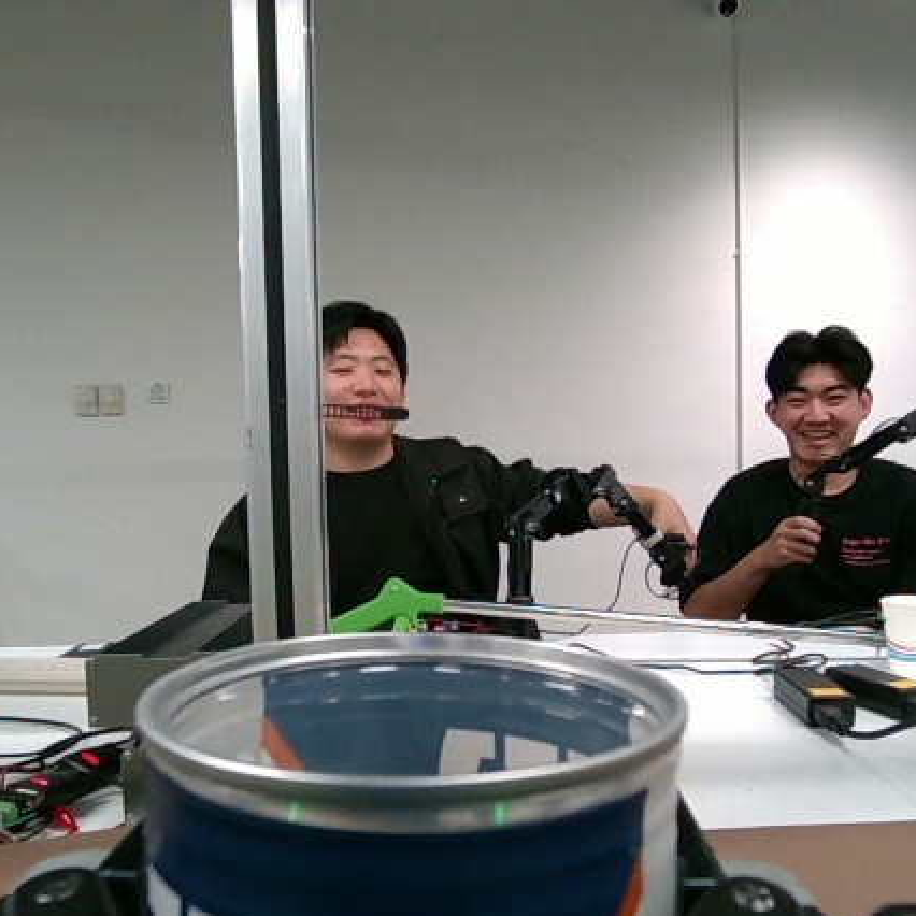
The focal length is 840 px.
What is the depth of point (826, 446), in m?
1.49
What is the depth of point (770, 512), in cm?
157.6
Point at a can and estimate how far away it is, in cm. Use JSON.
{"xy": [407, 833], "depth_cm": 9.2}
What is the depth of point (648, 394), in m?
3.40
